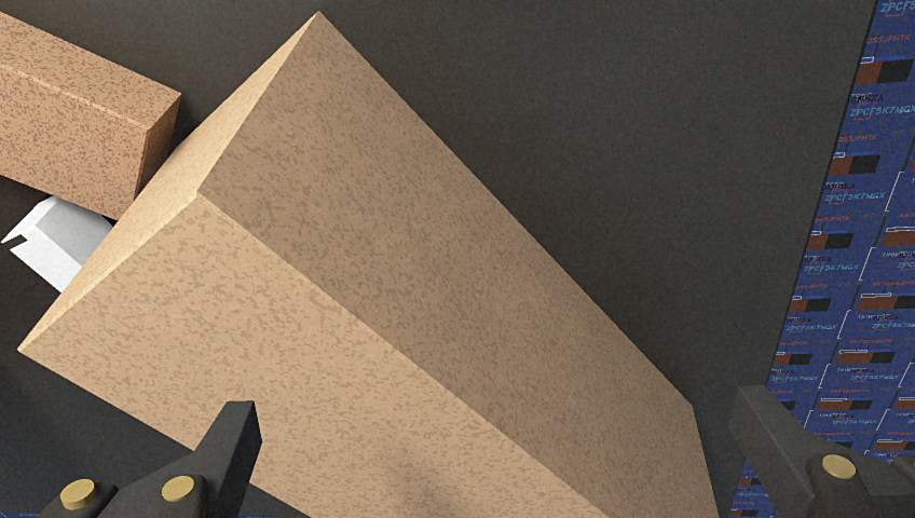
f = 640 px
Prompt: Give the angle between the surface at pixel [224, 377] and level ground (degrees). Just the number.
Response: 0

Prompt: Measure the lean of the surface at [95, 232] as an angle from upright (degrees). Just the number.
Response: 0

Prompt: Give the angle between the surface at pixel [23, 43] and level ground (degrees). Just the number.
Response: 90

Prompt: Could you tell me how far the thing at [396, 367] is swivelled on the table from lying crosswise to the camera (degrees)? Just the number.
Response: 50

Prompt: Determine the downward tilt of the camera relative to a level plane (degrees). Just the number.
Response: 49

